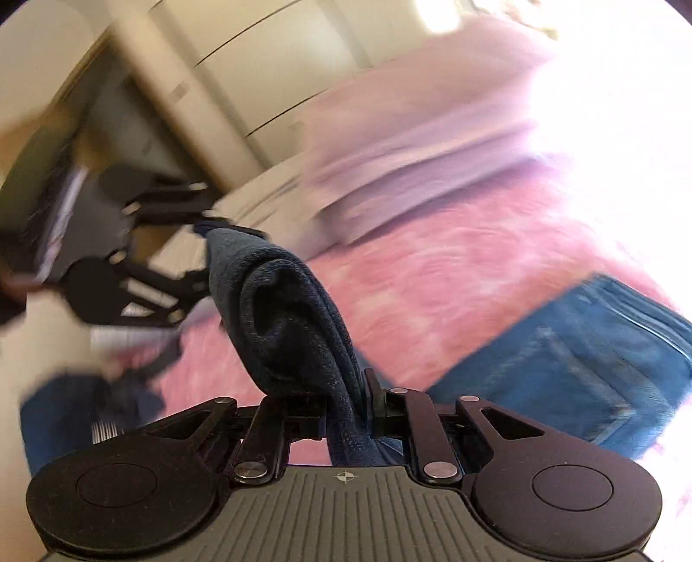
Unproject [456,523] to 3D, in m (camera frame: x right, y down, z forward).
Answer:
(0.019, 0.037, 0.042)

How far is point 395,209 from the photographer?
667 millimetres

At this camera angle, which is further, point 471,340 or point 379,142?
point 379,142

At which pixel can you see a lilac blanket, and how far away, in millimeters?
[411, 151], 576 millimeters

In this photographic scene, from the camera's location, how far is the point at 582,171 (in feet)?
1.612

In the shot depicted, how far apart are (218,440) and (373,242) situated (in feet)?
2.076

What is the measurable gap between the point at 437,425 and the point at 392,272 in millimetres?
521

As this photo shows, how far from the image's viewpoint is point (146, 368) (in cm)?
81.0

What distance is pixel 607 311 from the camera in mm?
289

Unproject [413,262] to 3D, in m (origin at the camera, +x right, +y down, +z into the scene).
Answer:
(0.133, -0.068, 0.576)

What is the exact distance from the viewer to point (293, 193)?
0.763 metres

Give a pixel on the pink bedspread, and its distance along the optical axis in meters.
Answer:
(433, 281), 0.524 meters

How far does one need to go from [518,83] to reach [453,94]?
0.152 m

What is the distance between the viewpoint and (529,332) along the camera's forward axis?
0.343 meters

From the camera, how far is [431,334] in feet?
1.500

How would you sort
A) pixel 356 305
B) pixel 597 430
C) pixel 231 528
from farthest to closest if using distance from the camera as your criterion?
pixel 356 305 > pixel 597 430 > pixel 231 528

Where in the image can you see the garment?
[286,311]

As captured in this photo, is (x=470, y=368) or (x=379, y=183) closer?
(x=470, y=368)

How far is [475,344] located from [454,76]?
0.541 m

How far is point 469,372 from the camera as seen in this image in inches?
14.08
